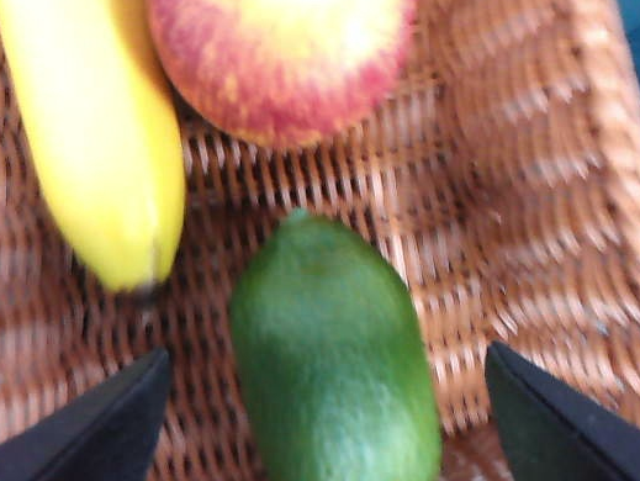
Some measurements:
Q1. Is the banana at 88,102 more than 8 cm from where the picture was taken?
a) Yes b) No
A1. a)

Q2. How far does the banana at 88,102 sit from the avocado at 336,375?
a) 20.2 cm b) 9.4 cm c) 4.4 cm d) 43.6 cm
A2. b)

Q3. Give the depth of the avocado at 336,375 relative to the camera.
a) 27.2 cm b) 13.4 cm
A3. b)

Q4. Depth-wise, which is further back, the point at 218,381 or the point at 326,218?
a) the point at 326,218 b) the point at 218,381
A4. b)

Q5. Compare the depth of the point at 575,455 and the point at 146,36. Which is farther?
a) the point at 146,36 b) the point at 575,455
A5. a)

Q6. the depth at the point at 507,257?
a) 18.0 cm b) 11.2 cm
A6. a)

